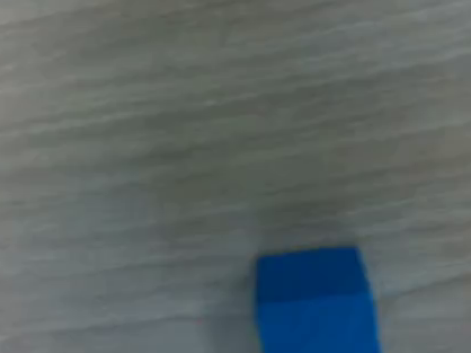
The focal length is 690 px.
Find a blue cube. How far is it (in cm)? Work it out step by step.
Location: (313, 299)
Endpoints: (259, 335), (375, 318)
Apparent size = sqrt((375 - 259)**2 + (335 - 318)**2) = 117 px
Real size ~ 2.5 cm
Depth = focal length * real size / apparent size = 690 * 2.5 / 117 = 14.7 cm
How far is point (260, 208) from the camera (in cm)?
16.9
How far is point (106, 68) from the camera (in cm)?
16.4
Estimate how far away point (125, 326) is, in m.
0.183
